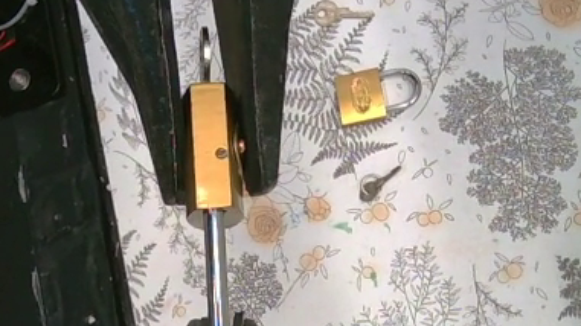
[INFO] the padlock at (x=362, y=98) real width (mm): 35
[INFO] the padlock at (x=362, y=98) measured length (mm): 59
